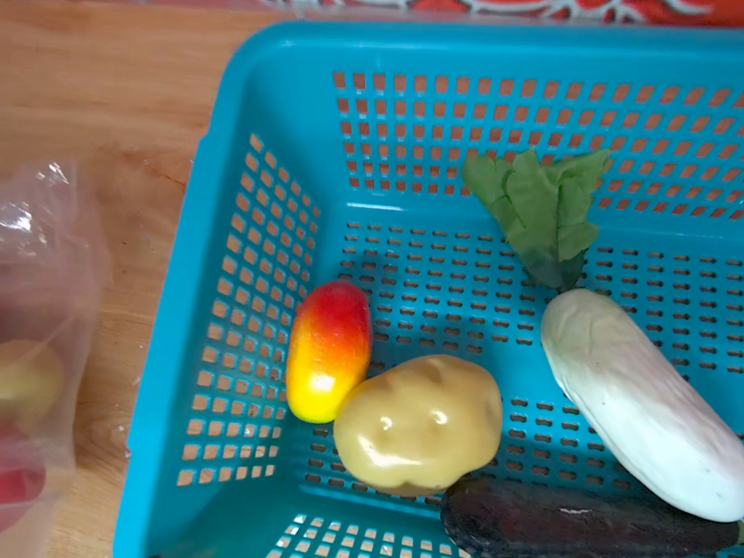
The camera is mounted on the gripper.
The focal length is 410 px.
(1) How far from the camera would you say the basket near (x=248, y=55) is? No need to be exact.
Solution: The scene depth at the basket near (x=248, y=55) is 0.20 m.
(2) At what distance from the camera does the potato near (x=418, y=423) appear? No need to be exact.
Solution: From the viewpoint of this photo, the potato near (x=418, y=423) is 0.21 m away.
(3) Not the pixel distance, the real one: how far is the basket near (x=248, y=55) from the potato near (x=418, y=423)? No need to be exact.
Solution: The Euclidean distance from the basket near (x=248, y=55) to the potato near (x=418, y=423) measures 0.19 m.
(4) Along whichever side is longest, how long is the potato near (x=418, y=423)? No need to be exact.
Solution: At its longest, the potato near (x=418, y=423) measures roughly 0.09 m.
